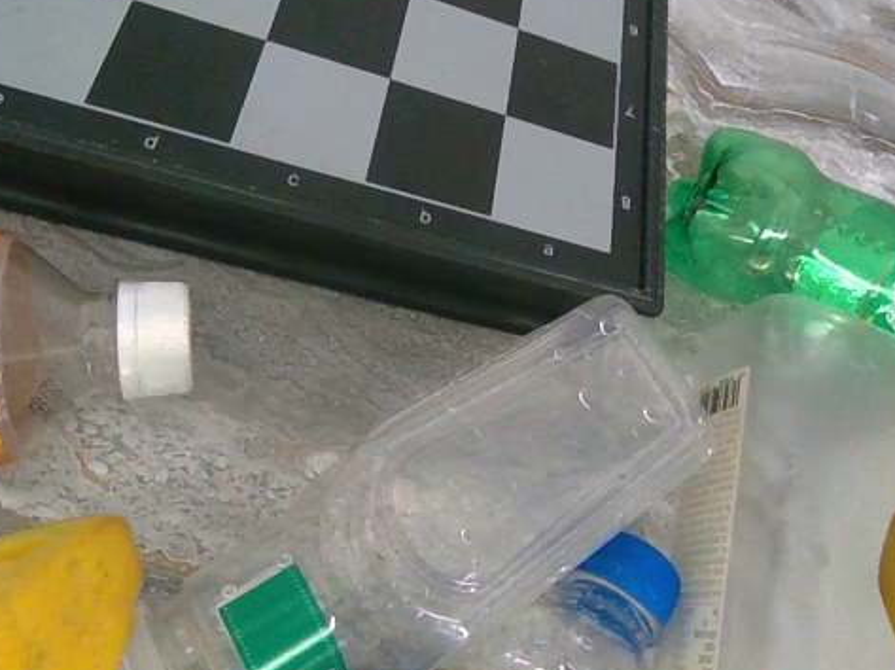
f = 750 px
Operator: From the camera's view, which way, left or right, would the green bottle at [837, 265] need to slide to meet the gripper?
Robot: left
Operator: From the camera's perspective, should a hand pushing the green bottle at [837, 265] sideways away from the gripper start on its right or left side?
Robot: left
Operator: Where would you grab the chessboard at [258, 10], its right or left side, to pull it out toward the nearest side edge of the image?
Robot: left
